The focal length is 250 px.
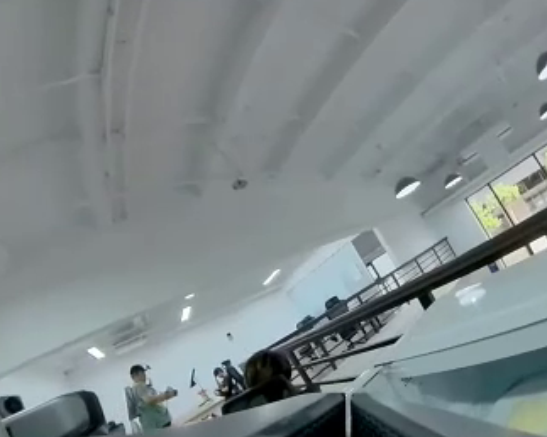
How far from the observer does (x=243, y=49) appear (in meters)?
2.648

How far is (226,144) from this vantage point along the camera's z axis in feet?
12.610

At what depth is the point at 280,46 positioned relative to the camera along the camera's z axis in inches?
111.86

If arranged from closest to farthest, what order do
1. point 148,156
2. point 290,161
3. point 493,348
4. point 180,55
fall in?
point 493,348 < point 180,55 < point 148,156 < point 290,161

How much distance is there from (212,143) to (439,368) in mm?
3794

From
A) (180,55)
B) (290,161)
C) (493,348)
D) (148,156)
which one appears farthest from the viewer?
(290,161)

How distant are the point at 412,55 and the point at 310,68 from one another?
1671 millimetres

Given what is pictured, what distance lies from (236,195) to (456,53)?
443.8 centimetres

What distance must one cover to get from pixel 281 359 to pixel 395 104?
460.6cm

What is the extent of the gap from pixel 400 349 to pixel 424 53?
182.84 inches

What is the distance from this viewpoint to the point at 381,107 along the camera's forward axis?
4.271 metres

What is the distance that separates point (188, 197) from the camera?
4.244 meters

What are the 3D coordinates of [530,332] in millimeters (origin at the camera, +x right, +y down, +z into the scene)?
(230, 96, 140)

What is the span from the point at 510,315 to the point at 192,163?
13.115 feet

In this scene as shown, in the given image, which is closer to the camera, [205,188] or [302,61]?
[302,61]

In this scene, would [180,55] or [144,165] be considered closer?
[180,55]

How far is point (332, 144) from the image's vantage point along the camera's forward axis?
186.64 inches

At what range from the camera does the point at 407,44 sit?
10.467 feet

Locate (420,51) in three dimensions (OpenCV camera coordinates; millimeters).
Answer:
(2058, -2712, 3312)

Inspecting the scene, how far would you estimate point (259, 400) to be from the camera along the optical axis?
2.825ft

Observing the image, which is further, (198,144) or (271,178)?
(271,178)

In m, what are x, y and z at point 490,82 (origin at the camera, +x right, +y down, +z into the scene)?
(4.130, -3.097, 3.899)

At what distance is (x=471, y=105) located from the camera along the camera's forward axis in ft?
14.771
